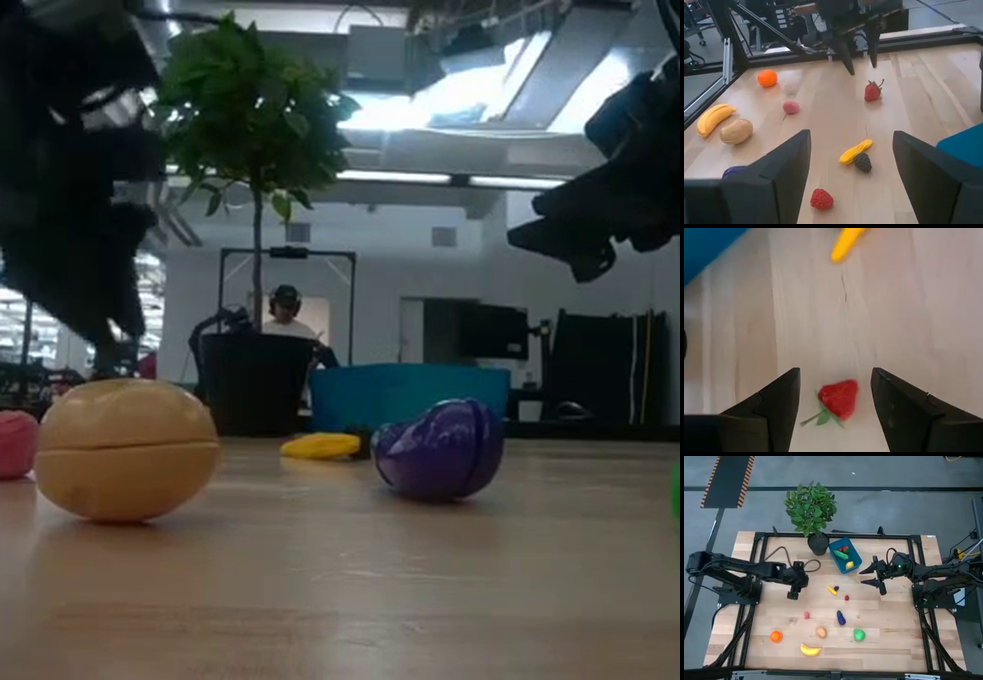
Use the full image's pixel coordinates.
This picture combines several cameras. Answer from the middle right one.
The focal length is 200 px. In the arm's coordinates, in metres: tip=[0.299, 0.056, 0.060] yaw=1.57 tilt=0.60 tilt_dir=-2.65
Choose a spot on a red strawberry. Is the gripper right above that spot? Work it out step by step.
Red strawberry: pixel (839, 399)
Spot straight below the gripper: (855, 377)
Offset right in the picture ≈ -0.014 m
Offset up in the picture ≈ -0.018 m
Picture right, in the arm's axes = (cos(yaw), sin(yaw)) = (cos(1.57), sin(1.57)) = (0.001, 1.000)
Picture up, in the arm's axes = (-sin(yaw), cos(yaw)) = (-1.000, 0.001)
Move = offset right × picture right + offset up × picture up = -0.014 × (0.001, 1.000) + (-0.018) × (-1.000, 0.001) = (0.018, -0.014) m
New position = tip + move = (0.299, 0.056) + (0.018, -0.014) = (0.317, 0.042) m
Distance to move = √(0.018² + (-0.014)²) = 0.023 m
Lined up (within 0.02 m)? 0.023 ≥ 0.02, so no
